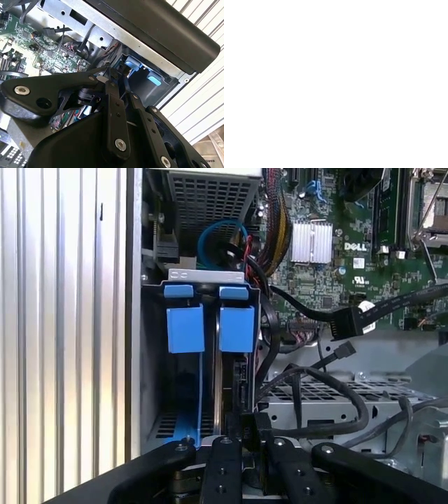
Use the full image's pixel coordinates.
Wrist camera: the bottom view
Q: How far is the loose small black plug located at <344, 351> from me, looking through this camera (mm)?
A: I'd estimate 282 millimeters.
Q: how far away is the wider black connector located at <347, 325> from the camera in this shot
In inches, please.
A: Roughly 5.0 inches from the viewpoint.
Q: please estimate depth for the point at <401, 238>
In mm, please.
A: It's about 300 millimeters away.
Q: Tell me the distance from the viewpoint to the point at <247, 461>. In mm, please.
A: Roughly 136 millimeters from the viewpoint.
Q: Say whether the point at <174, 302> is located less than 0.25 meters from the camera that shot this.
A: Yes.
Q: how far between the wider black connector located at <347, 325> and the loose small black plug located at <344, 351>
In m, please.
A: Roughly 0.168 meters in a straight line.
